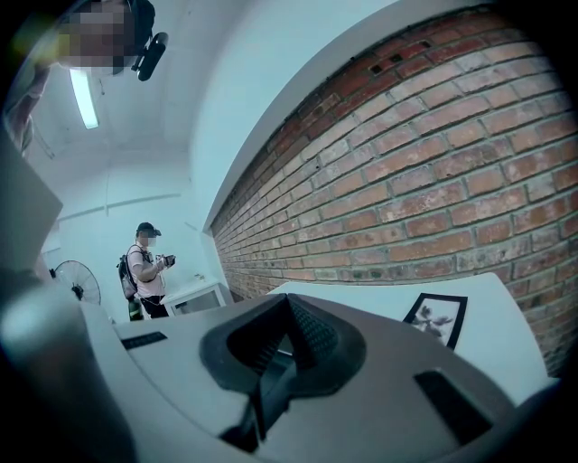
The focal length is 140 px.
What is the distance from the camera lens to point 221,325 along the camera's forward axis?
60mm

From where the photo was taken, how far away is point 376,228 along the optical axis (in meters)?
0.35

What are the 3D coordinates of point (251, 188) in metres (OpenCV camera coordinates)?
(-0.238, -0.254, 0.808)

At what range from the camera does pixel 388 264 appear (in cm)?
34.0

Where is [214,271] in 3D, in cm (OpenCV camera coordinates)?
(-113.0, 63.1, 184.5)

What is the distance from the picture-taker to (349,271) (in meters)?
0.44

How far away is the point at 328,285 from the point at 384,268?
9.23 inches

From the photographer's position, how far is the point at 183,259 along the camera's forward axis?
66.54 inches

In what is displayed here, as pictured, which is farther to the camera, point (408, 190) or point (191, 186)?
point (191, 186)

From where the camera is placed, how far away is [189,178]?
1914 millimetres

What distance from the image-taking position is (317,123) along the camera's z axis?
0.41m

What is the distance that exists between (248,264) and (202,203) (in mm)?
927

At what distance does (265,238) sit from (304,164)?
1.566 feet

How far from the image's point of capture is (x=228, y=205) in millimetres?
1148

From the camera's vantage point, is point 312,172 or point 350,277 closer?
point 350,277

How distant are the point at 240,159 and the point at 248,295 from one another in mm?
1195

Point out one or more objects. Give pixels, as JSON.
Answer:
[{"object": "person", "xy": [149, 270]}]

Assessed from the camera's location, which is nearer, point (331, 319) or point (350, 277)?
point (331, 319)
